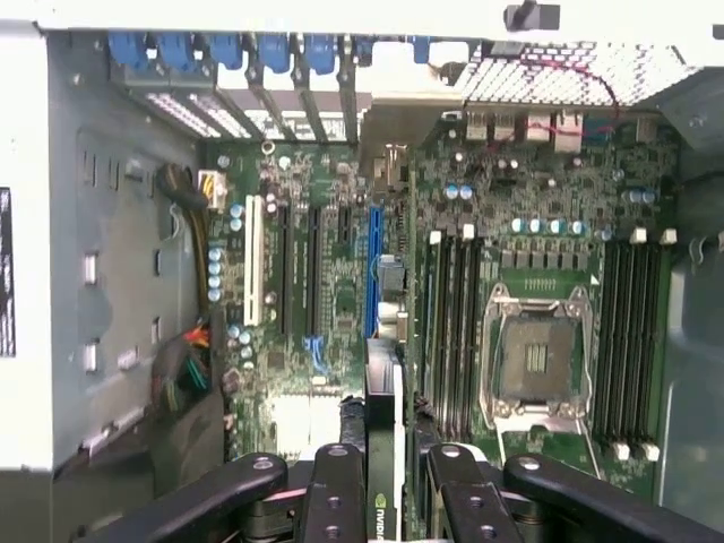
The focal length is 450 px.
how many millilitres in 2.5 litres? 2.5 litres is 2500 millilitres.
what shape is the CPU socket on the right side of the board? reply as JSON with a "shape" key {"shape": "rectangular"}
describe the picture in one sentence A view from above into an open computer case with a green circuit board, slots and cables, and black gripper fingers around a card at the bottom.
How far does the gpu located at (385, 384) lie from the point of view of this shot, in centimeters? 13.3
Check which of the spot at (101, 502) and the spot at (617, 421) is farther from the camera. spot at (617, 421)
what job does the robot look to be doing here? It seems to be installing or removing a graphics card in an open desktop computer.
